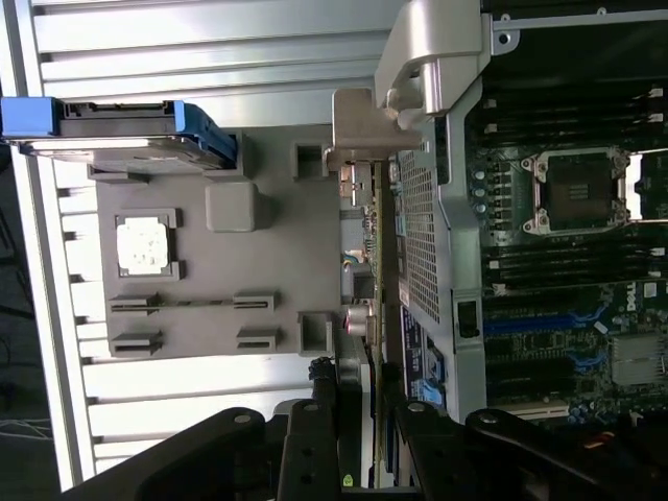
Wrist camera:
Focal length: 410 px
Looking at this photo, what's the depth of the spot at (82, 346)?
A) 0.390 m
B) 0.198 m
A)
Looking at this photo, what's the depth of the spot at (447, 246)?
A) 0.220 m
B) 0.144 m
A)
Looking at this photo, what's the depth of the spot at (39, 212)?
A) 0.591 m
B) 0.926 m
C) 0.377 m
C)
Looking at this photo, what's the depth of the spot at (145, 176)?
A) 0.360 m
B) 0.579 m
A)
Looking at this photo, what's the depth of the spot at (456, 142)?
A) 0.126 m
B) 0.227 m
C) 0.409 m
B)
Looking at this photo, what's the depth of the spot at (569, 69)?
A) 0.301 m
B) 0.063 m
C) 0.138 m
A)
